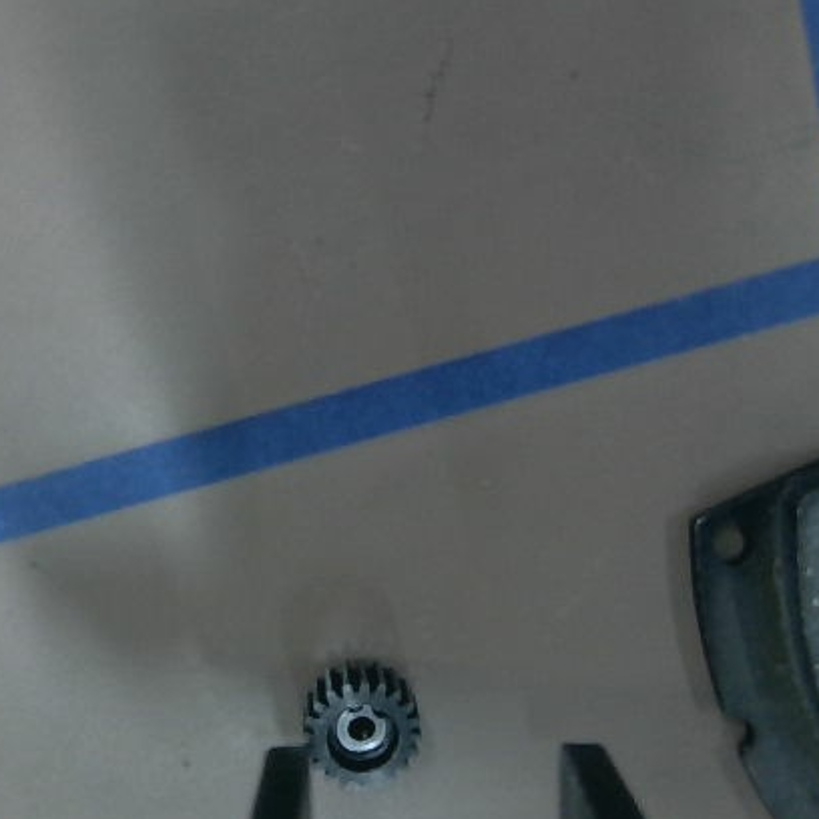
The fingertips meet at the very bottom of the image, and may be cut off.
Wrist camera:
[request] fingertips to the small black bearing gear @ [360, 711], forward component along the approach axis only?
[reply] For the fingertips to be even with the small black bearing gear @ [360, 711], the arm must advance 13 mm.
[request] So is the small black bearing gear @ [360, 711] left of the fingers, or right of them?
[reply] The side of the gripper that the small black bearing gear @ [360, 711] is on is the left.
